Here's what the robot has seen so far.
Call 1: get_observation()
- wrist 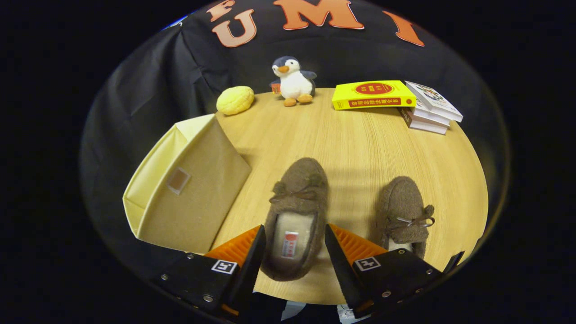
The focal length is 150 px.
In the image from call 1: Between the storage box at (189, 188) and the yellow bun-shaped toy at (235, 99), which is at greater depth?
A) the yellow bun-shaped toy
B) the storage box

A)

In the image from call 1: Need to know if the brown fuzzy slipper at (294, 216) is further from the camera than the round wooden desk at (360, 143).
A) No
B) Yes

A)

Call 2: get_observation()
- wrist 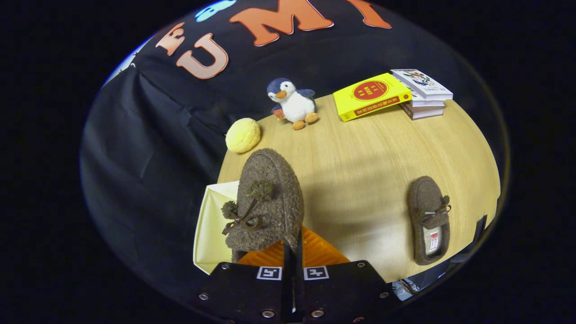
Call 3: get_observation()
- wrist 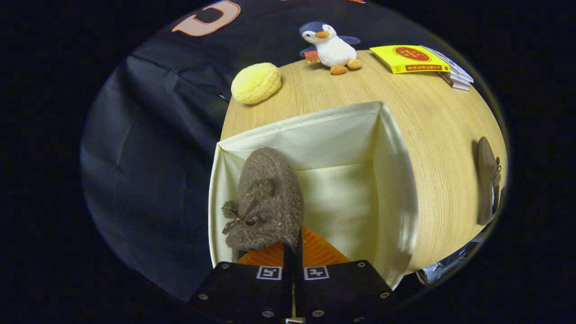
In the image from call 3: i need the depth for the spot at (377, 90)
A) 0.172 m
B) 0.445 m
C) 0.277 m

C)

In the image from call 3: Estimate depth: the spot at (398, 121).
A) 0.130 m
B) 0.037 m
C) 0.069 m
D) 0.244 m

D)

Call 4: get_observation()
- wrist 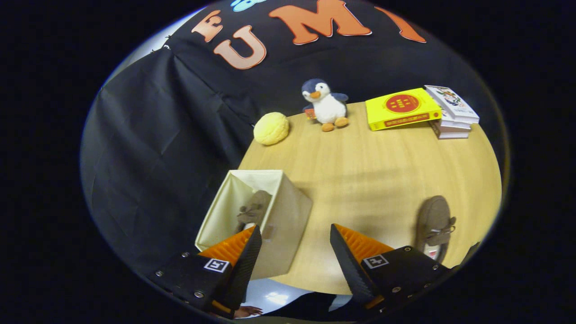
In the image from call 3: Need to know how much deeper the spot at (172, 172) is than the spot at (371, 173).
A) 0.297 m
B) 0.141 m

A)

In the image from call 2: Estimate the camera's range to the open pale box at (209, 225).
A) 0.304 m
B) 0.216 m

A)

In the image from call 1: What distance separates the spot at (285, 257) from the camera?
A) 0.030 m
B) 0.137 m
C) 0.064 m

B)

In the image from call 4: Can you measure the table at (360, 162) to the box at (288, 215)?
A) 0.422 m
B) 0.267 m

B)

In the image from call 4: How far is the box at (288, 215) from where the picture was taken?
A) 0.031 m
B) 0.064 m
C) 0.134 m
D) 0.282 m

D)

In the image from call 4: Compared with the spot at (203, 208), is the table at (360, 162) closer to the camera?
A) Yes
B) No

A)

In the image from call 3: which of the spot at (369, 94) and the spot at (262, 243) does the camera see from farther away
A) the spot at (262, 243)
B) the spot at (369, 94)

B)

